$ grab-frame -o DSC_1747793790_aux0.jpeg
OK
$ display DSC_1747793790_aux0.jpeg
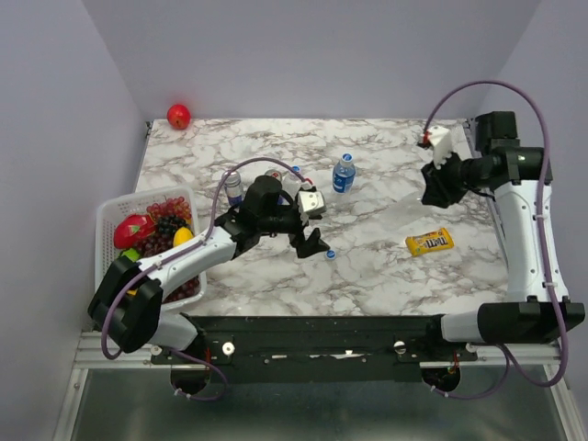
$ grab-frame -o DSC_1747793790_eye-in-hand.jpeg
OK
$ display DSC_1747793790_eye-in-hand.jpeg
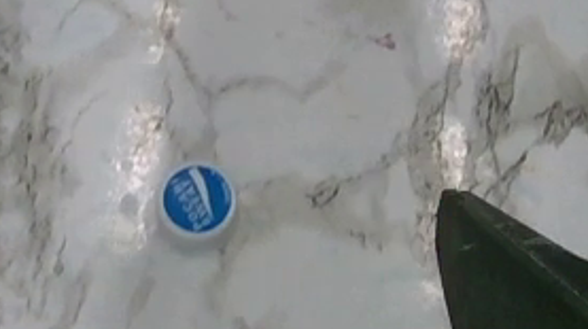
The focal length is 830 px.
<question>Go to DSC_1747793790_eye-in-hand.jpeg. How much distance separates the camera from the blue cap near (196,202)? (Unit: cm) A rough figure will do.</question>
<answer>30 cm.</answer>
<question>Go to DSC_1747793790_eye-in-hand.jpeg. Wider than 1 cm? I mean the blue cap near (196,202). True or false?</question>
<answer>True.</answer>
